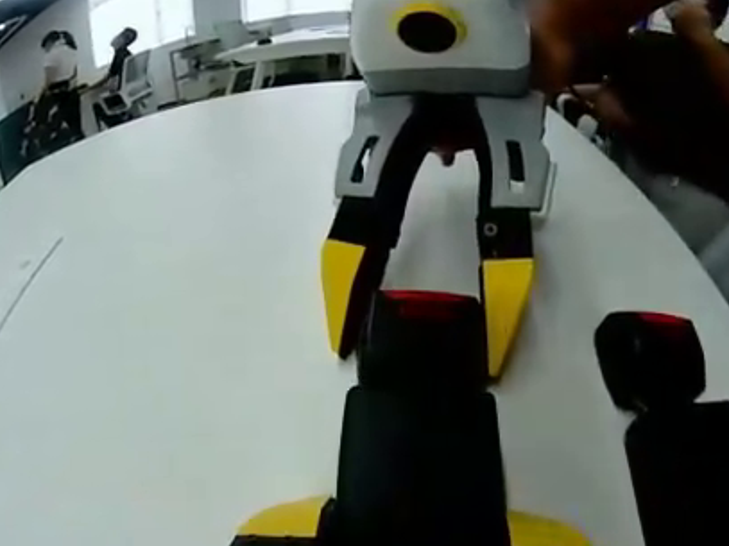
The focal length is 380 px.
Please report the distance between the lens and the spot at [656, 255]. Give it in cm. About 22 cm from the camera.
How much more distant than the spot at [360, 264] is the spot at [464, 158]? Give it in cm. About 16 cm further away.
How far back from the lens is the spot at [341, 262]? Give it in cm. Roughly 16 cm from the viewpoint.
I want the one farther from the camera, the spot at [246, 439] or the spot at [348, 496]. The spot at [246, 439] is further.
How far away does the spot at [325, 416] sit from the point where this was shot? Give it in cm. It's roughly 14 cm from the lens.
